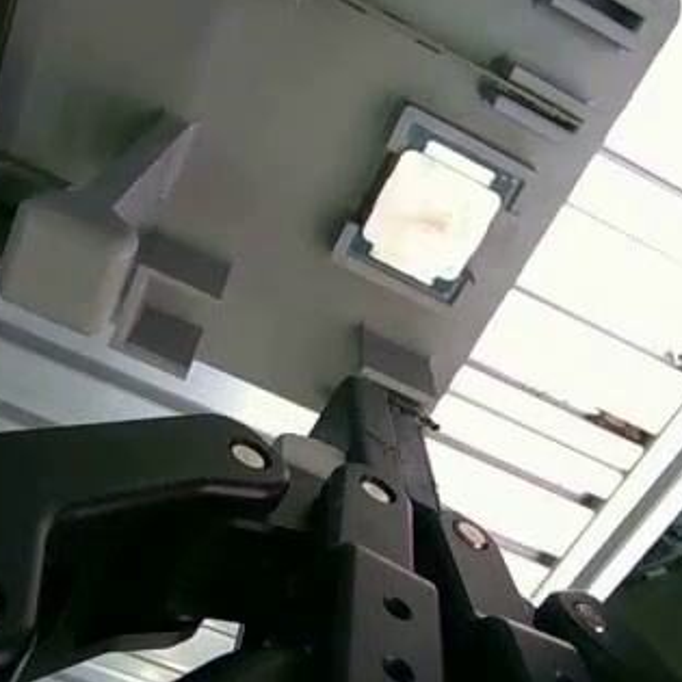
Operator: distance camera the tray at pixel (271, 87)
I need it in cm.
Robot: 31.9
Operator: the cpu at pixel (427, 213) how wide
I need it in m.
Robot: 0.046
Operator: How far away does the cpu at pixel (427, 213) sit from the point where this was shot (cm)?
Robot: 32.6
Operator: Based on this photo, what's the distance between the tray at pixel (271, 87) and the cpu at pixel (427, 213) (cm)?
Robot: 7.5
